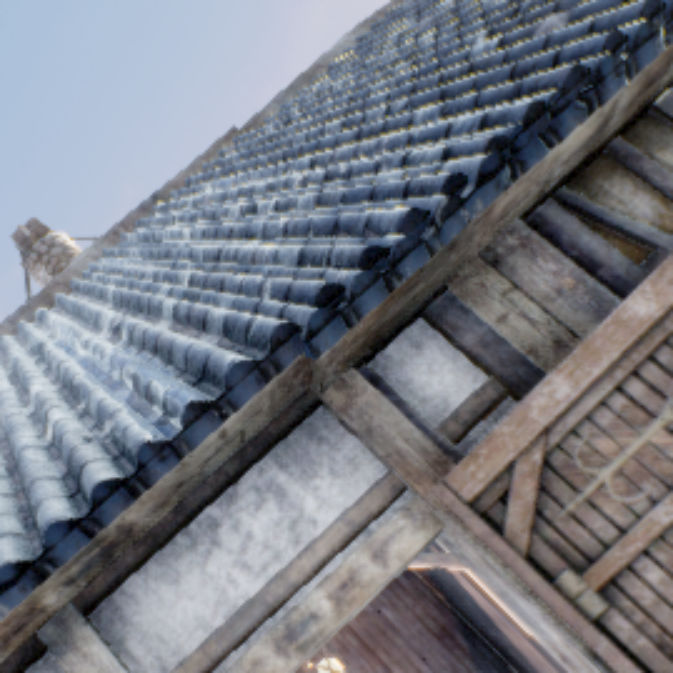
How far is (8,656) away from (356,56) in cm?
558

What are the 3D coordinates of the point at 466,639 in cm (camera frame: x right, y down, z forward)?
(123, 299, 770)

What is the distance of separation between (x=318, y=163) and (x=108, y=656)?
2654mm

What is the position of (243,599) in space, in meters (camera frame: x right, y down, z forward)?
(-0.35, 0.97, 2.81)

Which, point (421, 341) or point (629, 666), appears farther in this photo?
point (421, 341)

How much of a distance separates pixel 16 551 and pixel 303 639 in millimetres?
1056

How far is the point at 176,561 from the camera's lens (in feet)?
9.39

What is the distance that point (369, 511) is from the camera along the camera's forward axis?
2917 millimetres

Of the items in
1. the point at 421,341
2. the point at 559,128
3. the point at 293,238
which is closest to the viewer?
the point at 559,128

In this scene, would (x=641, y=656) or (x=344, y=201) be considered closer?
(x=641, y=656)

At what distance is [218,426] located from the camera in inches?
98.9

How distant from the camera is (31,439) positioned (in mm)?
3269

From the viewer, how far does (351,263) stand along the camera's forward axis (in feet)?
8.83

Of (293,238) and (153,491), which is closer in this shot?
(153,491)

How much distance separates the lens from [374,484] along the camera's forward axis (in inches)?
117

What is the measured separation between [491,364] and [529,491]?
1.84 feet

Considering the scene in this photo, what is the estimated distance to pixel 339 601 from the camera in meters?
2.78

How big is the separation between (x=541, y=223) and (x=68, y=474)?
2088 mm

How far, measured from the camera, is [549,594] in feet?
8.85

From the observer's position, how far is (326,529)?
9.48ft

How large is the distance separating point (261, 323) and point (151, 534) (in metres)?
0.92

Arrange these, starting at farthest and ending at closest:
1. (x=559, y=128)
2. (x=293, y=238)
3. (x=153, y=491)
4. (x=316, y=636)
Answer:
(x=293, y=238) > (x=559, y=128) > (x=316, y=636) > (x=153, y=491)

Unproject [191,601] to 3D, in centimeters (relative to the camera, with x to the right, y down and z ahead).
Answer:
(-54, 98, 280)
